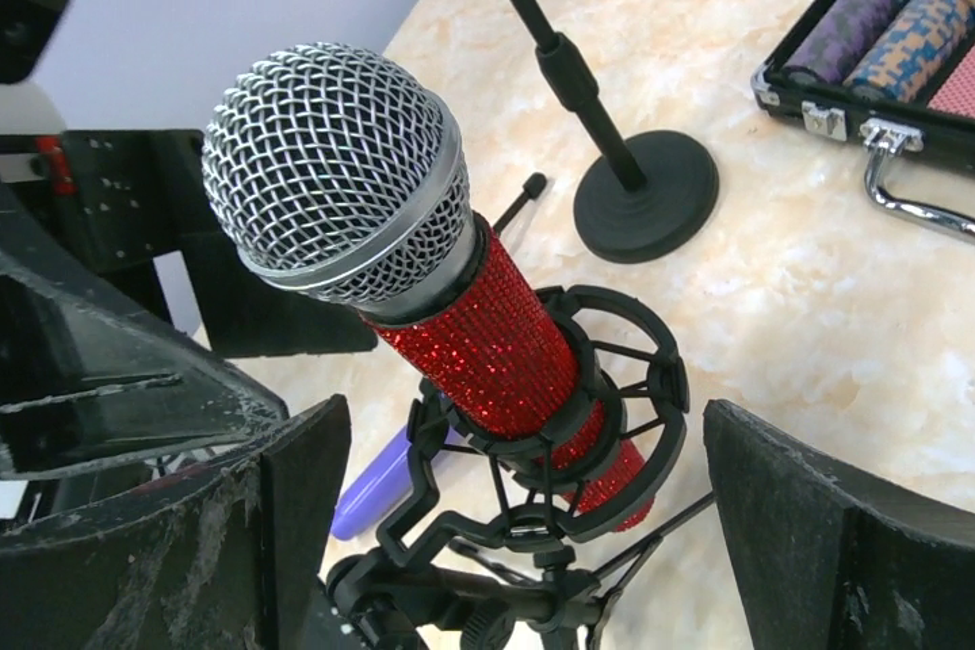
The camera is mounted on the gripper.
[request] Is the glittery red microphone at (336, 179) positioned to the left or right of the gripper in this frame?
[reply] left
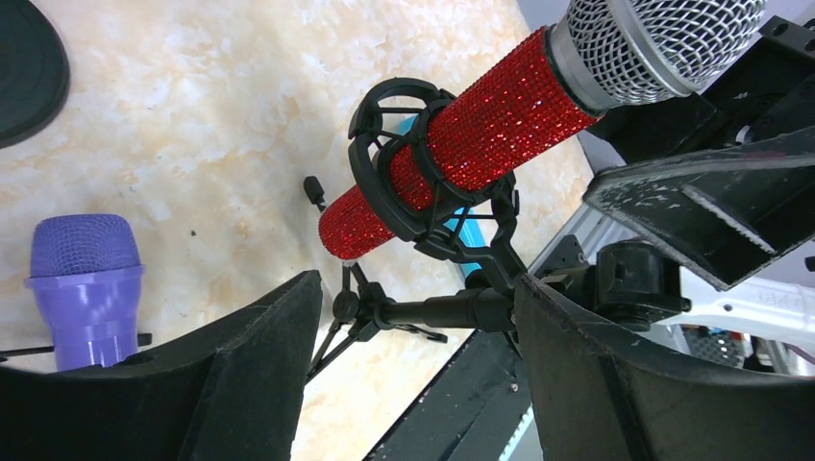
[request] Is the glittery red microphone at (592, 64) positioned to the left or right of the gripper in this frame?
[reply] right
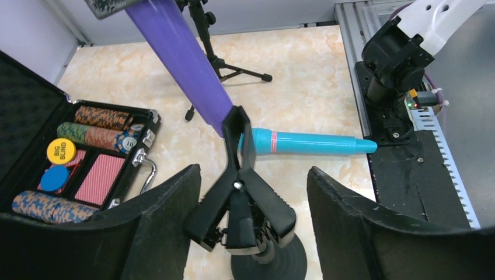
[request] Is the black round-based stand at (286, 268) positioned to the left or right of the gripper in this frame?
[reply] right
